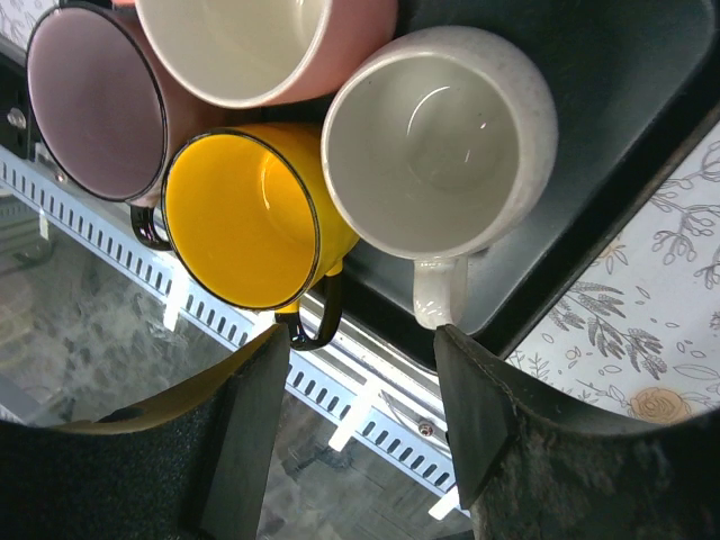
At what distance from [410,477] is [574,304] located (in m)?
0.189

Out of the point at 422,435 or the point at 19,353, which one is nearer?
the point at 422,435

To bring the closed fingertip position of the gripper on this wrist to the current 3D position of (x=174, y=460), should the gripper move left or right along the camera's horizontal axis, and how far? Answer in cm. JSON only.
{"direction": "left", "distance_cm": 2.6}

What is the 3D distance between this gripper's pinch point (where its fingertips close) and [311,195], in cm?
6.6

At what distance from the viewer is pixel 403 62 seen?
17.1cm

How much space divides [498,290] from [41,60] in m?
0.267

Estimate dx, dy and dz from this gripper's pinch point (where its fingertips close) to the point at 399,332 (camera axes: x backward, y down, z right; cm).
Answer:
(-12.9, 1.8, 2.3)

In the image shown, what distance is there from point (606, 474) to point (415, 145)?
0.209 meters

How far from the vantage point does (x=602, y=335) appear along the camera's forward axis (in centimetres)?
24.8

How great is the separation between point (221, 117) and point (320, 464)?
0.936 feet

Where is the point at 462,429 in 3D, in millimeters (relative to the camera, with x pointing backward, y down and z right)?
(-107, 38, 24)

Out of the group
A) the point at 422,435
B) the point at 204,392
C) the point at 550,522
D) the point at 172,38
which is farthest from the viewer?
the point at 422,435

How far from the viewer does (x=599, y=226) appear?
0.690 feet

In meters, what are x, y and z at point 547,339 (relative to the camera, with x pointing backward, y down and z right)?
(-0.261, 0.038, 0.109)

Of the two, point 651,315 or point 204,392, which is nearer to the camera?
point 204,392

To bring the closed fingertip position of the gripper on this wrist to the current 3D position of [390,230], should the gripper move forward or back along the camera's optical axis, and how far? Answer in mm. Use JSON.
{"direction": "forward", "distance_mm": 31}

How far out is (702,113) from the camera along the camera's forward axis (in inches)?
7.00

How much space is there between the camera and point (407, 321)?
28.4 centimetres

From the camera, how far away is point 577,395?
10.51 inches

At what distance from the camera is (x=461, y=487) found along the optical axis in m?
0.110

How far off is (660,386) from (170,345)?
367 mm

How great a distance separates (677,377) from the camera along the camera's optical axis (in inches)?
9.49

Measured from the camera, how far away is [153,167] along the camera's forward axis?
0.703 ft

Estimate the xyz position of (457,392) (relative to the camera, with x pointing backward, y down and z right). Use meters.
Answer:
(-0.113, 0.030, 0.024)

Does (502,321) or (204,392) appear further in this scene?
(502,321)

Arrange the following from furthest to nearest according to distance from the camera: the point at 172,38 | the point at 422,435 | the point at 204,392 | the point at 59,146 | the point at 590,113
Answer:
the point at 422,435
the point at 59,146
the point at 590,113
the point at 172,38
the point at 204,392

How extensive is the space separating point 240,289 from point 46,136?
13.1 cm
